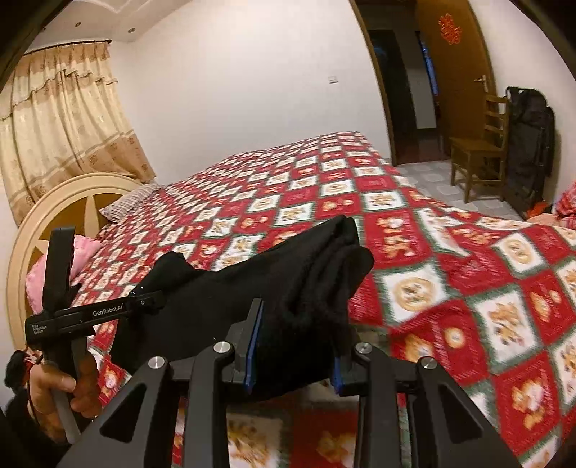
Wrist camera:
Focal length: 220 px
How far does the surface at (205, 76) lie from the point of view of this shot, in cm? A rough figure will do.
150 centimetres.
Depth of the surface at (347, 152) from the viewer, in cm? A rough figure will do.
72 centimetres.
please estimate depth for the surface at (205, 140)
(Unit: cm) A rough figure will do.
187 centimetres.
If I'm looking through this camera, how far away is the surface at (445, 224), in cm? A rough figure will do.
31 centimetres.
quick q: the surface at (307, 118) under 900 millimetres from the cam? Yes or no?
No.
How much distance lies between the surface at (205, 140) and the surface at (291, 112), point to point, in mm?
868 millimetres.
